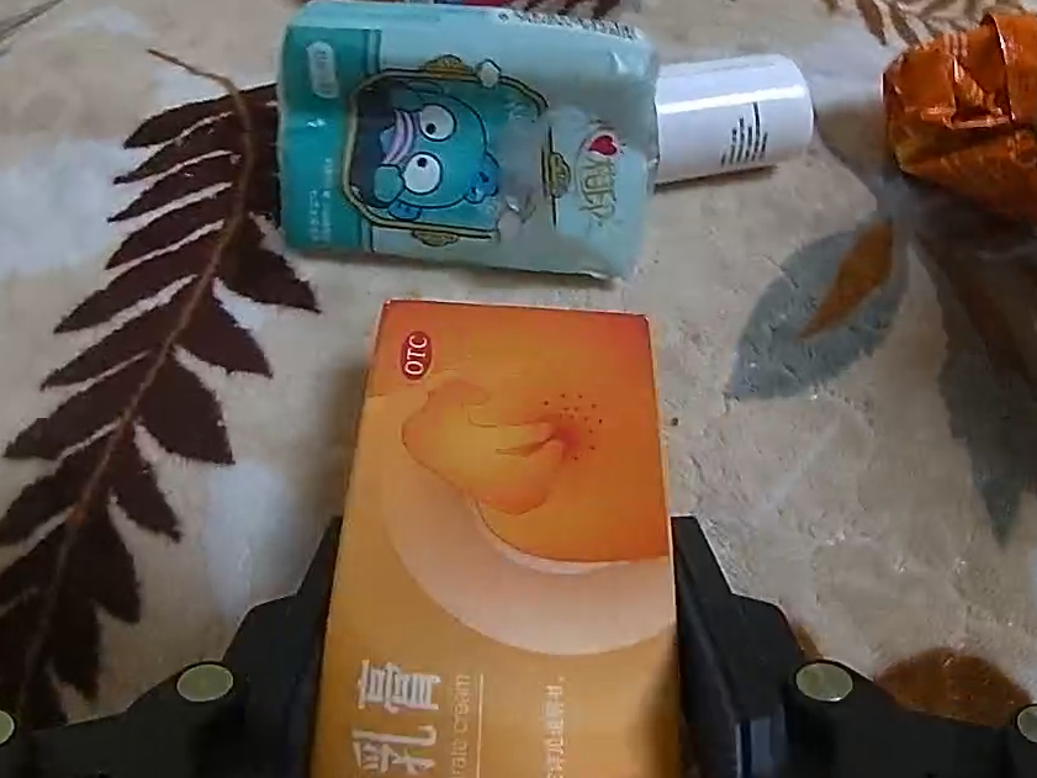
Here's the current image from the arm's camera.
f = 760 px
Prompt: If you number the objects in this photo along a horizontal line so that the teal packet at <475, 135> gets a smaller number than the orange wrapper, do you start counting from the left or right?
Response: left

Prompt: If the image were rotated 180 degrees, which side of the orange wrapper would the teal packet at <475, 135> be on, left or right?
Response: right

